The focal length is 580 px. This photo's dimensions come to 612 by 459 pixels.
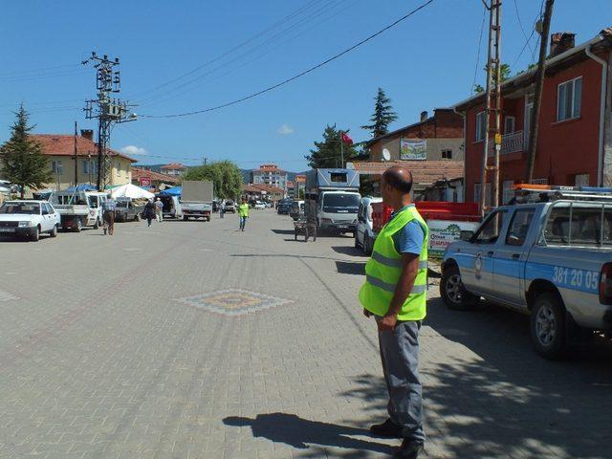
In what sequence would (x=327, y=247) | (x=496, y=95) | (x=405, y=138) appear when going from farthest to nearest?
1. (x=405, y=138)
2. (x=327, y=247)
3. (x=496, y=95)

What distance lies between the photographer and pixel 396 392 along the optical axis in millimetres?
3893

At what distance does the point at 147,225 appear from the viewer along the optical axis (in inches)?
1398

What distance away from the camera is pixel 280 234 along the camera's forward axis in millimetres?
29016

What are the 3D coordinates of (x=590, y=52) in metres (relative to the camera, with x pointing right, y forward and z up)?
(7.94, 16.17, 4.95)

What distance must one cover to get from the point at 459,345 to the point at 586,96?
13008 millimetres

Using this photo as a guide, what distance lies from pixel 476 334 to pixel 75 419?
522cm

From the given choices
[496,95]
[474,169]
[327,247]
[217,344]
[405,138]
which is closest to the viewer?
[217,344]

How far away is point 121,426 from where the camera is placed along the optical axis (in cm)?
430

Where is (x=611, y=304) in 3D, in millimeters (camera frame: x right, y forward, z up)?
(2901, 5500, -713)

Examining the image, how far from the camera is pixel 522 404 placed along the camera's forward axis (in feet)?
16.3

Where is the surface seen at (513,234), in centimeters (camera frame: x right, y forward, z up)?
(270, 755, -7)

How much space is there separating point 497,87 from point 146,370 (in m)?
13.5

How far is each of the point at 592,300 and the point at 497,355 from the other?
1.38 meters

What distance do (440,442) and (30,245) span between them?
1971cm

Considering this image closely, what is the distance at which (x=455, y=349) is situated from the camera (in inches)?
271

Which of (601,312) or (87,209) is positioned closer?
(601,312)

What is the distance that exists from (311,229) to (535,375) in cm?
1971

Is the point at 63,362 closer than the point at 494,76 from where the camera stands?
Yes

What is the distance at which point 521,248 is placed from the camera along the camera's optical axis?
7.14 metres

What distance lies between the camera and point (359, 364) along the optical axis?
6078mm

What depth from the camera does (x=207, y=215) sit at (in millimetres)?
44625

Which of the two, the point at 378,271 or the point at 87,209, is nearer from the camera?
the point at 378,271
